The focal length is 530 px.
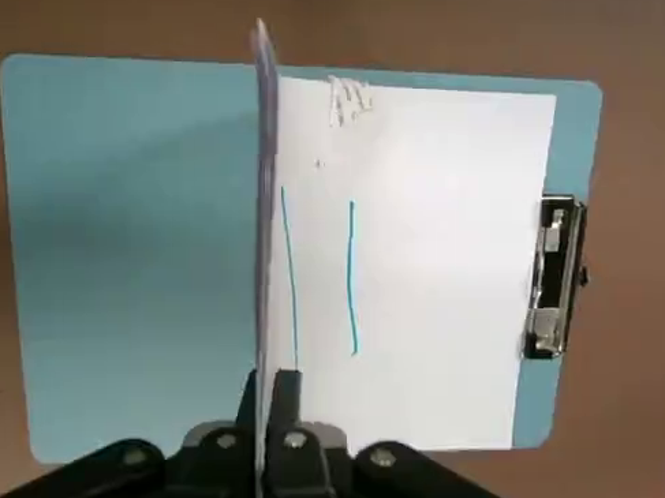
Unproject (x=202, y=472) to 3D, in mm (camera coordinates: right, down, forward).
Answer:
(-24, 41, 98)

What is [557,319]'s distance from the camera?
12.63 inches

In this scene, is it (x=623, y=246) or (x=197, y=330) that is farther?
(x=623, y=246)

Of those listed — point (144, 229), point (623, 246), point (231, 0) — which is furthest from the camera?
point (623, 246)

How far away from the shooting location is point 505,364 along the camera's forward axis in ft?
1.062

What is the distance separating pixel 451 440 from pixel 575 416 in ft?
0.266

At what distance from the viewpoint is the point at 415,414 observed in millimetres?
323

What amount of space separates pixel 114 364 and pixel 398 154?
0.628 feet

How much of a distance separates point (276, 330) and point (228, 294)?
33 millimetres

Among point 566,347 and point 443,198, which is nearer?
point 443,198

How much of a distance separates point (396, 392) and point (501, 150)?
0.493 ft

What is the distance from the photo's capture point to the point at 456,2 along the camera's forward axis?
10.51 inches

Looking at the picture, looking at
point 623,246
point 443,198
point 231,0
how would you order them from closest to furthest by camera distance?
point 231,0 → point 443,198 → point 623,246

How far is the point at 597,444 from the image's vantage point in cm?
35.0

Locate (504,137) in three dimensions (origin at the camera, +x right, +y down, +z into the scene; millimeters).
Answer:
(92, -61, 288)

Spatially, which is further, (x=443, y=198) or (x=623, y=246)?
(x=623, y=246)

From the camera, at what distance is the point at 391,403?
1.045 feet

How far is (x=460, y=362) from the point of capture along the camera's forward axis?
12.55 inches

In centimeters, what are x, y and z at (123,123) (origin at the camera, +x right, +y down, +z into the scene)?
(-10.4, -6.2, 25.5)

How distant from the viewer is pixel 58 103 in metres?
0.248

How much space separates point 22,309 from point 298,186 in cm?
15.9

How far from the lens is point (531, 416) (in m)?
0.336

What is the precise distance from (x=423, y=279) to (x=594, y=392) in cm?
13.8
